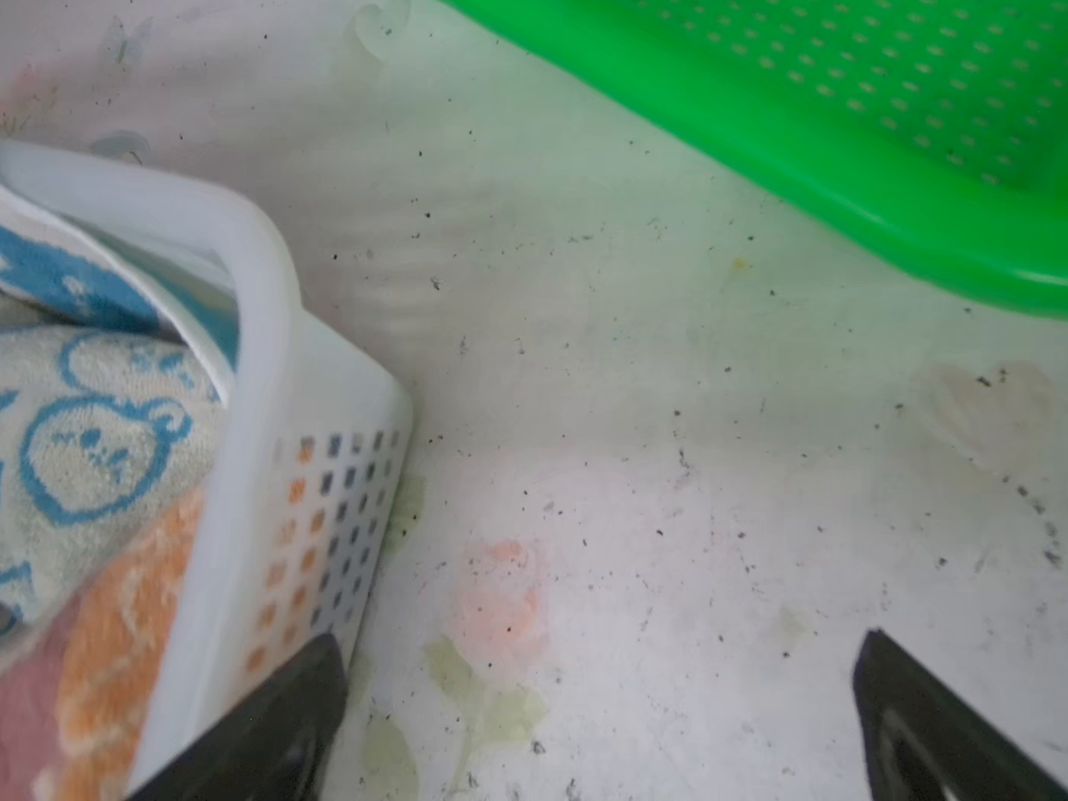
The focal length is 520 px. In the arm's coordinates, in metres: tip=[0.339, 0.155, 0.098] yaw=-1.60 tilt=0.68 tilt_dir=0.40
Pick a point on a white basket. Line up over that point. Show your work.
White basket: pixel (308, 463)
Going straight down, the gripper lands at: (677, 558)
Offset right in the image ≈ -0.097 m
Offset up in the image ≈ 0.032 m
Image right, in the arm's axes = (cos(yaw), sin(yaw)) = (cos(-1.60), sin(-1.60)) = (-0.029, -1.000)
Image up, in the arm's axes = (-sin(yaw), cos(yaw)) = (1.000, -0.029)
Move = offset right × image right + offset up × image up = -0.097 × (-0.029, -1.000) + 0.032 × (1.000, -0.029) = (0.035, 0.096) m
Target = tip + move = (0.339, 0.155) + (0.035, 0.096) = (0.374, 0.251) m
Distance to move = √(0.035² + 0.096²) = 0.102 m
Lined up before the move (within 0.02 m)? 0.102 ≥ 0.02, so no
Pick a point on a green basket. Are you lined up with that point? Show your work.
Green basket: pixel (1034, 77)
Going straight down, the gripper lands at: (677, 558)
Offset right in the image ≈ 0.118 m
Offset up in the image ≈ 0.145 m
Image right, in the arm's axes = (cos(yaw), sin(yaw)) = (cos(-1.60), sin(-1.60)) = (-0.029, -1.000)
Image up, in the arm's axes = (-sin(yaw), cos(yaw)) = (1.000, -0.029)
Move = offset right × image right + offset up × image up = 0.118 × (-0.029, -1.000) + 0.145 × (1.000, -0.029) = (0.142, -0.122) m
Target = tip + move = (0.339, 0.155) + (0.142, -0.122) = (0.481, 0.033) m
Distance to move = √(0.142² + (-0.122)²) = 0.187 m
Lined up (within 0.02 m)? 0.187 ≥ 0.02, so no
